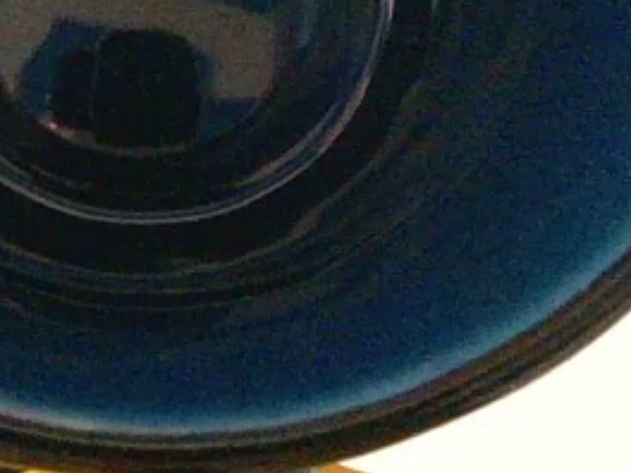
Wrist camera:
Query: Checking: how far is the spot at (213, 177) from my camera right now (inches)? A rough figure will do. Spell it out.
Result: Five inches
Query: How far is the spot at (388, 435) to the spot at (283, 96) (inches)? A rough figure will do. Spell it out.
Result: Three inches
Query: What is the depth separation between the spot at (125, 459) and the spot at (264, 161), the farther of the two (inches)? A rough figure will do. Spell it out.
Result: Three inches
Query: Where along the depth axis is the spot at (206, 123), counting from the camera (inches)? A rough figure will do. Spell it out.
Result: Five inches
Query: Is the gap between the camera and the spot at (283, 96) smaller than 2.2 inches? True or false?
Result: False
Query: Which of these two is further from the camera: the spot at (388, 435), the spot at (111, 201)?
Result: The spot at (111, 201)
